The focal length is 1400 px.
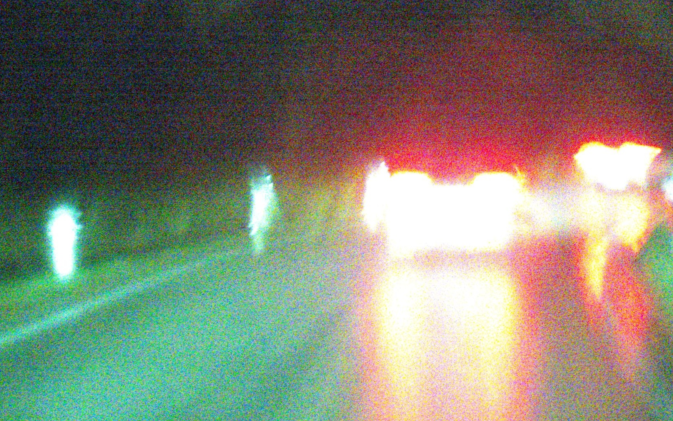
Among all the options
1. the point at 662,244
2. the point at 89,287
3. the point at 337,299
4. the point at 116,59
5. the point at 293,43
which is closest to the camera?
the point at 337,299

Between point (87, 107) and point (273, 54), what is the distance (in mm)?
15196

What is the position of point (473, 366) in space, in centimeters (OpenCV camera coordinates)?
(99, 112, 1017)

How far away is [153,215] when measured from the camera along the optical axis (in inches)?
1141

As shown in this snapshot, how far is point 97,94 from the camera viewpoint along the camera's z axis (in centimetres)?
2983

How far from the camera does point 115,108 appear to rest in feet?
96.2

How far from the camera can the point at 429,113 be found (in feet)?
151

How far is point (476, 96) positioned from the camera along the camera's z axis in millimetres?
54165

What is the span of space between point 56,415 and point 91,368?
1.74 meters

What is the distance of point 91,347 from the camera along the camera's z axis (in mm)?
10759

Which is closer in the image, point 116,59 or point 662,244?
point 662,244

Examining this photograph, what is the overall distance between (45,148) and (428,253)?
1041cm

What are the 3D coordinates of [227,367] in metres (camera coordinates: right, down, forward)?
(-0.76, 1.09, 9.82)

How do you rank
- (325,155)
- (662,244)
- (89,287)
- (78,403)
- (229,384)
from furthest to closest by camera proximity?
1. (325,155)
2. (662,244)
3. (89,287)
4. (229,384)
5. (78,403)

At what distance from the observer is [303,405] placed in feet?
27.3

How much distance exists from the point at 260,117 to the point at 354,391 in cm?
2614

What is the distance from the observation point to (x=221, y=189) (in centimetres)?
3260

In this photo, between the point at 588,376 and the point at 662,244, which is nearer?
the point at 588,376

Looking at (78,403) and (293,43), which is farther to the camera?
(293,43)

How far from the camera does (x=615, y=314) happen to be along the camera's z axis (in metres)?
13.1

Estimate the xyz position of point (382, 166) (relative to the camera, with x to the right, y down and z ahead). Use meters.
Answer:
(1.14, -1.09, 34.85)

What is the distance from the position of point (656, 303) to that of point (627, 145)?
91.6ft

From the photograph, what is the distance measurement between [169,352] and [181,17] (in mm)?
20652
